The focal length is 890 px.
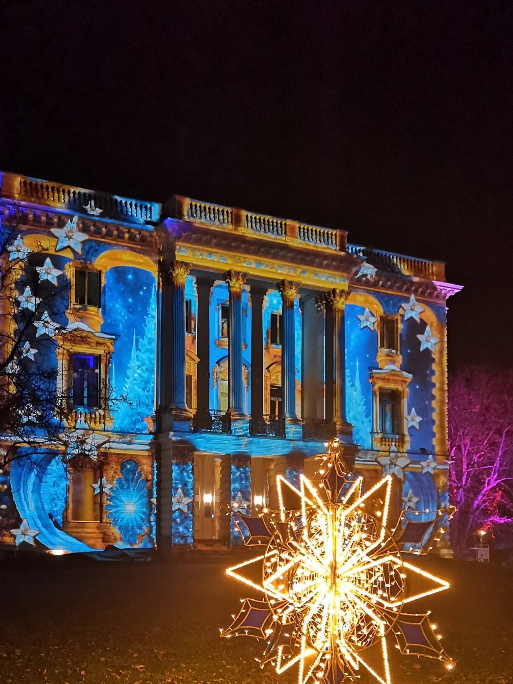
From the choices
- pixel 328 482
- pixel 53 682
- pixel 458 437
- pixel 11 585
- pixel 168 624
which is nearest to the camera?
pixel 328 482

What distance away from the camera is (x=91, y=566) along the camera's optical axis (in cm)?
2741

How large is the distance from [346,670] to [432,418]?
108 feet

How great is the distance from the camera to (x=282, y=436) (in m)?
38.5

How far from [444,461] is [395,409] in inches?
139

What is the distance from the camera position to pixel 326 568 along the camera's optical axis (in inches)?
346

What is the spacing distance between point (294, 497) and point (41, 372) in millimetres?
15883

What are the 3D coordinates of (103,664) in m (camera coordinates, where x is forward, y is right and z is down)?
(12.74, -2.20, 4.64)

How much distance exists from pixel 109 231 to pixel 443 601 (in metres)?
21.2

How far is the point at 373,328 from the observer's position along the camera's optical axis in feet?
140

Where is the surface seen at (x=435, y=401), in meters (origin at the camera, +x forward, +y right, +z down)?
(44.07, 8.84, 2.95)

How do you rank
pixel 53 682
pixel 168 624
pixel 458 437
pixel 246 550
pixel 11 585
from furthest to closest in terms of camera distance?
1. pixel 458 437
2. pixel 246 550
3. pixel 11 585
4. pixel 168 624
5. pixel 53 682

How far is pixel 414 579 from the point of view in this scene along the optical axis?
18.8 meters

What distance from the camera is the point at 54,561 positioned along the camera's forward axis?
2914 centimetres

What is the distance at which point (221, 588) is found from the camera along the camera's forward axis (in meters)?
21.5

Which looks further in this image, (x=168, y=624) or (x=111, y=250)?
(x=111, y=250)

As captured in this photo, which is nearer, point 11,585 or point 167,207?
point 11,585

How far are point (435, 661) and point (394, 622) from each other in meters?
6.48

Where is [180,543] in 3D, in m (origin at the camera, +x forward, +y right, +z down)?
(34.82, -2.99, 7.89)

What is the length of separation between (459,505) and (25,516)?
80.4 ft

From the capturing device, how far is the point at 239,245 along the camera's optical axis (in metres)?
38.4

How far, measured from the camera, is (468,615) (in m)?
19.5

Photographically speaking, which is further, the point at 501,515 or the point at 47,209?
the point at 501,515
